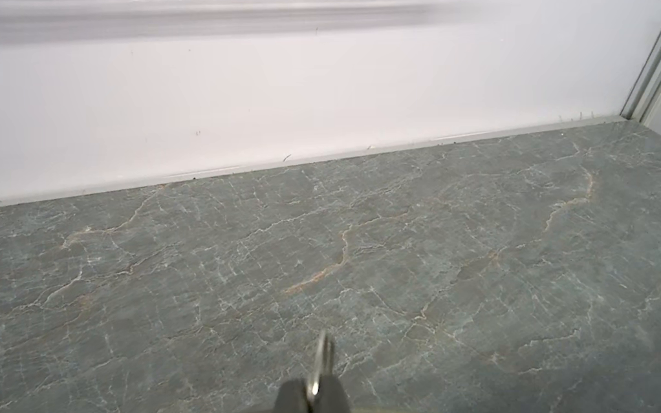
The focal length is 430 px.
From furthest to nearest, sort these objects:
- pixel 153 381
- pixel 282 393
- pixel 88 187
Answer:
pixel 88 187, pixel 153 381, pixel 282 393

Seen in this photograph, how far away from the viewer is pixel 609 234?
0.56 m

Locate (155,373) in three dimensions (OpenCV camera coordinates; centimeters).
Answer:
(-14.4, 12.6, 36.2)

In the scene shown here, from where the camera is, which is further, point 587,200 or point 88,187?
point 587,200

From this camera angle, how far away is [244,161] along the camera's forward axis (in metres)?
0.59

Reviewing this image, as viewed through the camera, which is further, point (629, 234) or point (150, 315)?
point (629, 234)

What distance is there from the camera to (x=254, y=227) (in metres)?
0.50

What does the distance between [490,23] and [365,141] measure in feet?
0.78

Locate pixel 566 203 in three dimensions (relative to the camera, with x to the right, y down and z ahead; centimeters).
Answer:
(30.5, -0.7, 59.2)

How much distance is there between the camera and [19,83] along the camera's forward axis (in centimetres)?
43.8

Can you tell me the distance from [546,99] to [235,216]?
22.44 inches

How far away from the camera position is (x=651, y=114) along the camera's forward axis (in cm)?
82.6

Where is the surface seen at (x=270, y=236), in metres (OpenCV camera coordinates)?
(-0.068, 0.029, 0.490)

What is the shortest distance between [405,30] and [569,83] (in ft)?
1.16

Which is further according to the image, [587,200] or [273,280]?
[587,200]

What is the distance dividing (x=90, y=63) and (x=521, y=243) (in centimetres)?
52.5

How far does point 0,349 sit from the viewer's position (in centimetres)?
36.1

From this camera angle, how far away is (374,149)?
0.64m

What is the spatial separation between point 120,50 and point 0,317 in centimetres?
27.4

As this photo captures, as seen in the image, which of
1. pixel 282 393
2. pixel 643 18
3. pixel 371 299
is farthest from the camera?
pixel 643 18

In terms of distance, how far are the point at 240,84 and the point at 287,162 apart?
11.8 cm

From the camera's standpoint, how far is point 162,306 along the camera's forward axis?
0.41 metres

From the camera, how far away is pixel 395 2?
55.2cm
